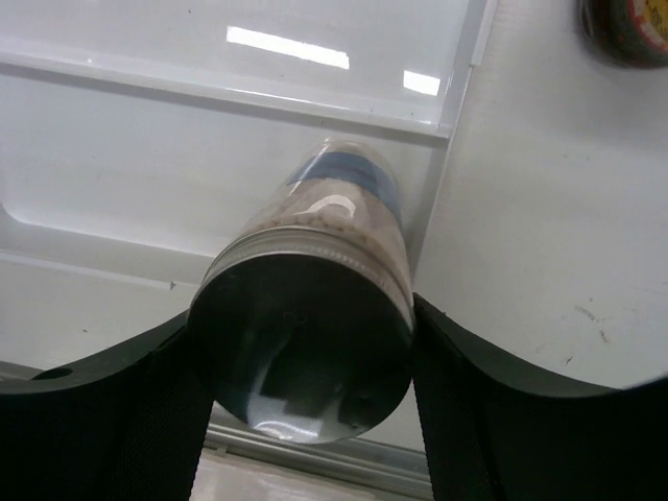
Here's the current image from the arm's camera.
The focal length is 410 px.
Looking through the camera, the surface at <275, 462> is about 34.3 centimeters away.
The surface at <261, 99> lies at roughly 21.8 centimeters from the camera.
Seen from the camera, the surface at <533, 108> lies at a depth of 21.2 centimeters.
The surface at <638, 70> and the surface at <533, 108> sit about 5.0 centimeters from each other.
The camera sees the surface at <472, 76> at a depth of 21.0 centimeters.
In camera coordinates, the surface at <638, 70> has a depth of 20.0 centimeters.
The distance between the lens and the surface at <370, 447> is 33.0 centimeters.
